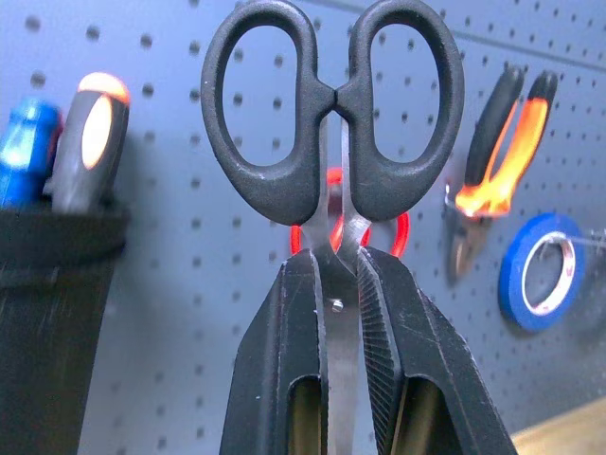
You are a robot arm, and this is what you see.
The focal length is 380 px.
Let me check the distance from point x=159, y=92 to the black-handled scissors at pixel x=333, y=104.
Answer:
Roughly 14.6 cm
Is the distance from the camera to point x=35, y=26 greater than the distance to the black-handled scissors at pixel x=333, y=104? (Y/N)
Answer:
Y
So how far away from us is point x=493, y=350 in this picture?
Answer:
Roughly 36.7 cm
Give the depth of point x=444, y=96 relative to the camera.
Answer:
Roughly 9.6 cm
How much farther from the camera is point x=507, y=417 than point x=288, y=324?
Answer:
Roughly 33.0 cm
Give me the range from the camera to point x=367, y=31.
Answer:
Roughly 8.9 cm
